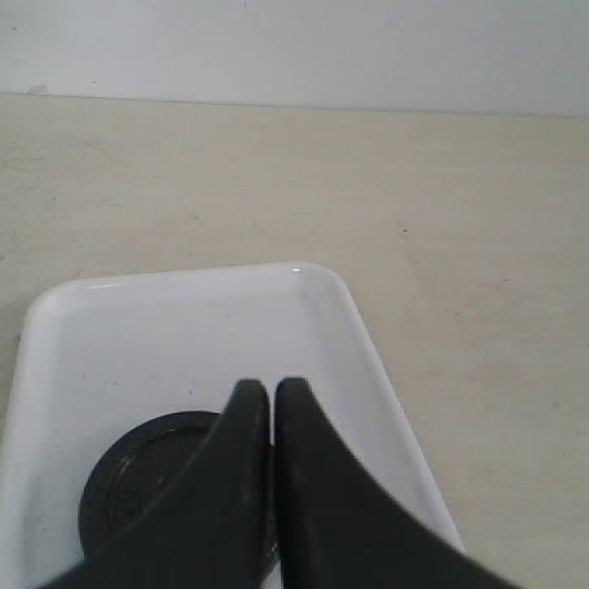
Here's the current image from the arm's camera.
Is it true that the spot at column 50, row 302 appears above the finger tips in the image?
Yes
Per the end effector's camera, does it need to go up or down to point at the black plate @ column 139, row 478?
Down
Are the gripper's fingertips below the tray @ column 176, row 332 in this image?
Yes
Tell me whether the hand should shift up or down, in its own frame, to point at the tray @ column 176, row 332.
Down
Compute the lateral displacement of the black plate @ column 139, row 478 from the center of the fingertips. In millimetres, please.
61 mm to the left
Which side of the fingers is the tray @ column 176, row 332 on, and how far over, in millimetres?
58 mm to the left
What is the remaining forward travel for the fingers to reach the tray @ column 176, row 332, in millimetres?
238 mm
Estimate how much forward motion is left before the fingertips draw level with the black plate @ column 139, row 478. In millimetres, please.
133 mm
